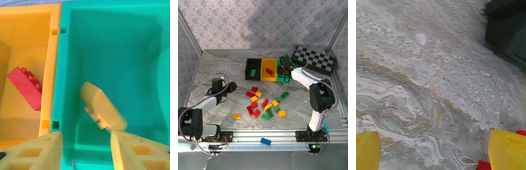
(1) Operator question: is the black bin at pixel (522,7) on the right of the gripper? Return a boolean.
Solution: true
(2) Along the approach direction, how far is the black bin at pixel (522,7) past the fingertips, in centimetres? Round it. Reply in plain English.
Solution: The black bin at pixel (522,7) is 12 cm ahead.
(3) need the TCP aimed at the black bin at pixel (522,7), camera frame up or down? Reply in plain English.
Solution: Move up in the image.
